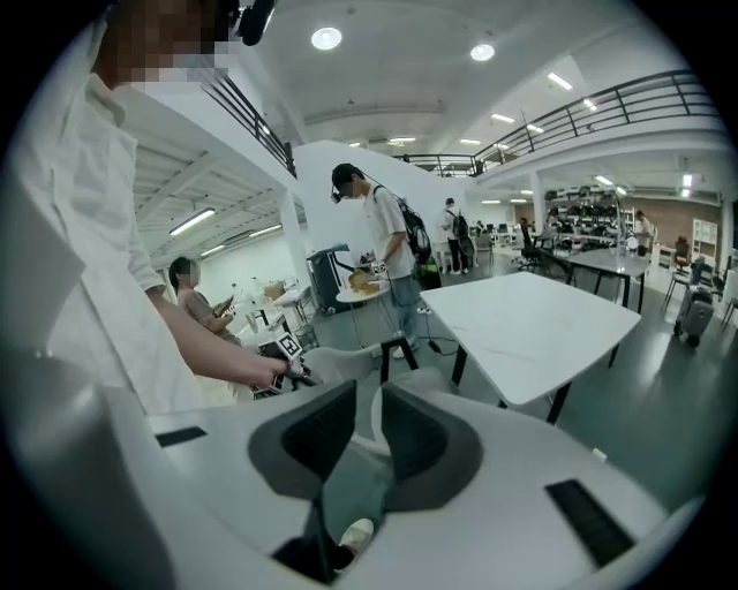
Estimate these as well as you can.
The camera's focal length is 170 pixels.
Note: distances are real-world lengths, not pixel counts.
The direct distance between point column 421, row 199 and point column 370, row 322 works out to 3.25 metres.
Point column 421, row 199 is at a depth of 3.76 metres.
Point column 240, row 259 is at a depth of 4.84 metres.
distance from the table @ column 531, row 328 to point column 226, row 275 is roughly 6.97 metres
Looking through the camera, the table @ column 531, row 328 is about 0.41 metres away.
